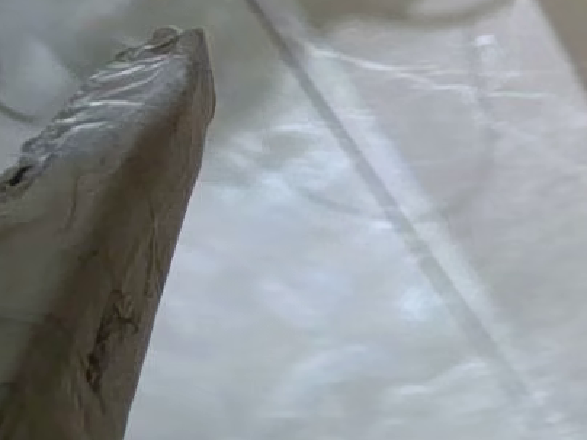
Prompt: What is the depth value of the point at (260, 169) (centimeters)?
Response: 61.3 cm.

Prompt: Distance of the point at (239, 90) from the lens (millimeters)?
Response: 588 mm.

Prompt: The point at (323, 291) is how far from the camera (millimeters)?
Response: 654 mm.

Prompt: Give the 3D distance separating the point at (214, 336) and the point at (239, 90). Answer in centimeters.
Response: 19.0 cm.

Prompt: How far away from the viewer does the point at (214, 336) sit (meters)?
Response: 0.691 m.

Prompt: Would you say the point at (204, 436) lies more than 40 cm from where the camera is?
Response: Yes.

